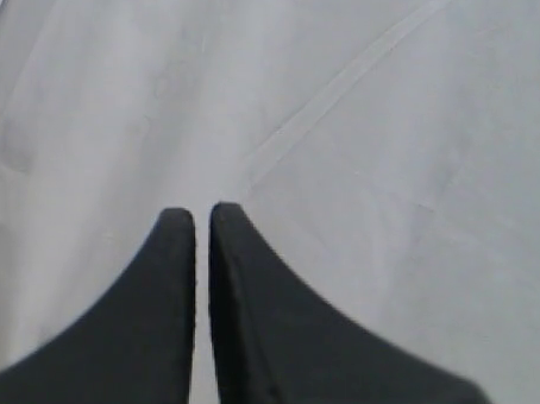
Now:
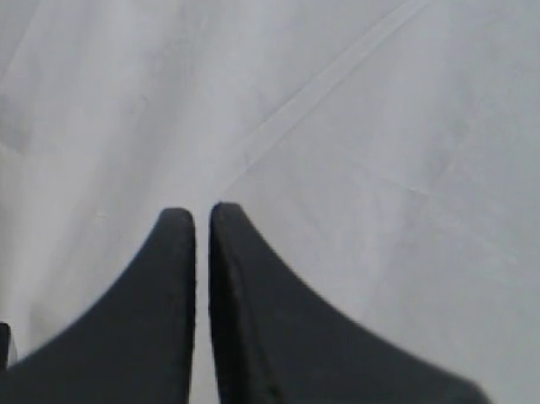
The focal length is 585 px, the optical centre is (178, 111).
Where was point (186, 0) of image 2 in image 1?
[187, 20]
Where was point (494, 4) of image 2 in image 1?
[492, 16]
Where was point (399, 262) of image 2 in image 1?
[407, 276]
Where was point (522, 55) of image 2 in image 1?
[523, 66]
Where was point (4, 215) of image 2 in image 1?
[11, 238]
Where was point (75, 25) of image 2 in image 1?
[78, 47]
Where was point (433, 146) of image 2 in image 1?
[437, 159]
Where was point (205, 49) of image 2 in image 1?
[207, 67]
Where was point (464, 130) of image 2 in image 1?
[468, 142]
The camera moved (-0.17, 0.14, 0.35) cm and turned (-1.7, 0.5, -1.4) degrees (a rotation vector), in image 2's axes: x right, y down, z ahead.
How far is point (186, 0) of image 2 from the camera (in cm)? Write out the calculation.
In image 1: (187, 20)
Lens distortion: small
With the camera's turn undone = (187, 20) rotated by (1.7, -0.5, 1.4) degrees = (184, 2)
Disparity in x = 184 - 186 = -2 px, too small to triangulate
Estimated depth ~ 69.2 cm
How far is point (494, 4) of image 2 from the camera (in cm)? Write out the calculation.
In image 1: (492, 16)
Lens distortion: small
With the camera's turn undone = (492, 16) rotated by (1.7, -0.5, 1.4) degrees = (489, 6)
Disparity in x = 489 - 494 = -5 px, too small to triangulate
Estimated depth ~ 52.6 cm
